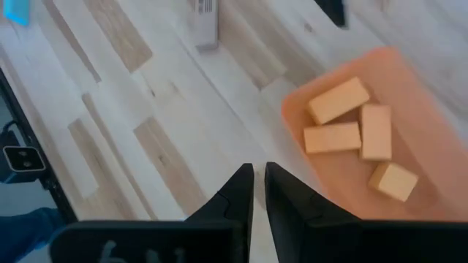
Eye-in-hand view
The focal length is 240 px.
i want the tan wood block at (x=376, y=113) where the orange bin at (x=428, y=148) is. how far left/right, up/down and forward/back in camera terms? Right by 0.059 m, then down by 0.040 m, then back by 0.002 m.
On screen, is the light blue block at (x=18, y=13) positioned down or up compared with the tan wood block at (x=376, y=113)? Up.
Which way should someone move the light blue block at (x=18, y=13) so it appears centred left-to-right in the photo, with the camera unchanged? Right.
